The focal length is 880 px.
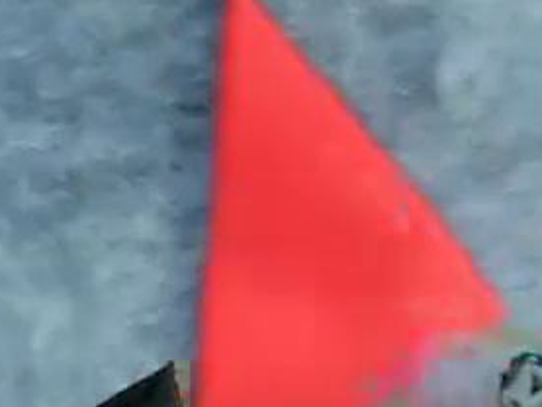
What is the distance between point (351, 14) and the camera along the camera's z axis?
0.126 m

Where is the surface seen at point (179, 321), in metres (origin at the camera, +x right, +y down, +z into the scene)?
(-0.015, 0.020, 0.144)

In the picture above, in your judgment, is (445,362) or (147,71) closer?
(147,71)

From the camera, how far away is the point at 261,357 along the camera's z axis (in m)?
0.145

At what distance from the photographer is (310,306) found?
0.466 feet

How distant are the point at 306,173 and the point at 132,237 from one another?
0.029m

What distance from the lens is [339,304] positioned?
0.143 m

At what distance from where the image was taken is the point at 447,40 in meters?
0.129

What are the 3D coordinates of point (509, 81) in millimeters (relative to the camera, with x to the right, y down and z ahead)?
(34, -17, 132)

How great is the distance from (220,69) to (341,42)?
0.69 inches

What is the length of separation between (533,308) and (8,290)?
0.086m

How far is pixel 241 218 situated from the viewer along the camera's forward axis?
5.31 inches

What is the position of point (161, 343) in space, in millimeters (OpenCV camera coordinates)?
(-18, 23, 146)

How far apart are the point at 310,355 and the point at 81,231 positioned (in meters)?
0.043

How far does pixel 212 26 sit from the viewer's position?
0.125 meters

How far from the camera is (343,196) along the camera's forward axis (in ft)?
0.444

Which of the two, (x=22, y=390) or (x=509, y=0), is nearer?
(x=509, y=0)

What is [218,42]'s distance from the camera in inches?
4.95

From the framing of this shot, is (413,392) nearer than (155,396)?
No

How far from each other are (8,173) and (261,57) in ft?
0.136
